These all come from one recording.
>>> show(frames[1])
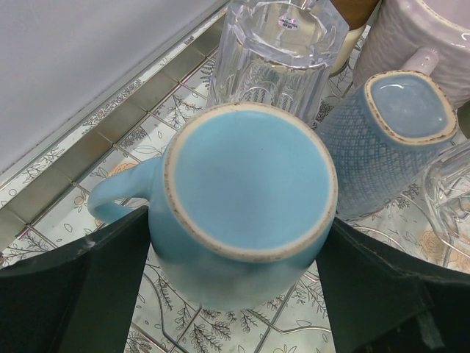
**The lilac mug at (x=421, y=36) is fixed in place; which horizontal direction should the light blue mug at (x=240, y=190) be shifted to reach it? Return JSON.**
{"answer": "right"}

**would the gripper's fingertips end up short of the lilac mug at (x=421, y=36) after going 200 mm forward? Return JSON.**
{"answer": false}

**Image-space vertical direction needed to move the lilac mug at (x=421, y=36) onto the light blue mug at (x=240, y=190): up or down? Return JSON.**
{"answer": "down"}

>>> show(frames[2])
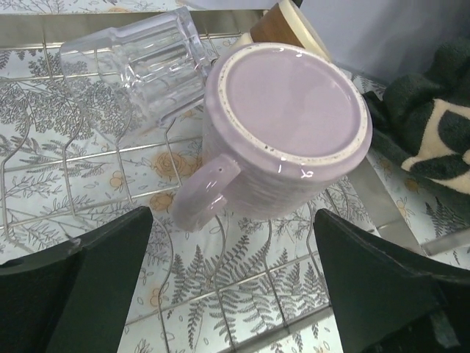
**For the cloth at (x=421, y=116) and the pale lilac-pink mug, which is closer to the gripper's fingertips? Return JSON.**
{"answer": "pale lilac-pink mug"}

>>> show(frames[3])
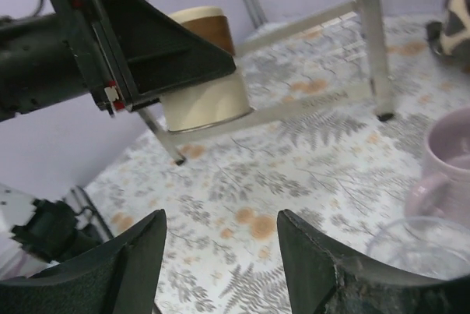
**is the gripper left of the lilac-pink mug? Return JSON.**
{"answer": true}

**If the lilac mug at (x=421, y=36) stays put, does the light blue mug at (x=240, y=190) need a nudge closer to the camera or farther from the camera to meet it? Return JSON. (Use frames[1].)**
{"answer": "farther"}

